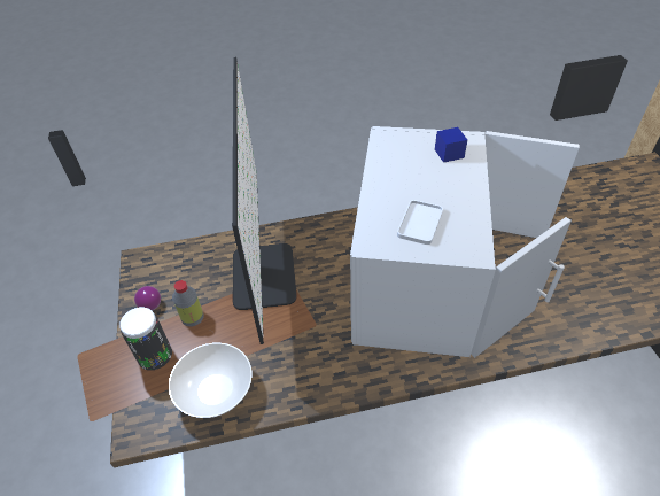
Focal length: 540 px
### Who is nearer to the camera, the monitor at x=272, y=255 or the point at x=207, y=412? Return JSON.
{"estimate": "point at x=207, y=412"}

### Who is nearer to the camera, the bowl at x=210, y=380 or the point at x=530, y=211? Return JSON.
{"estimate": "bowl at x=210, y=380"}

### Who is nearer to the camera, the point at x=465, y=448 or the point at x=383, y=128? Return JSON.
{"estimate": "point at x=383, y=128"}

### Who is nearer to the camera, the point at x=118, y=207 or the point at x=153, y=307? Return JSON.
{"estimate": "point at x=153, y=307"}

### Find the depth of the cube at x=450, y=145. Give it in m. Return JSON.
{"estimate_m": 1.25}

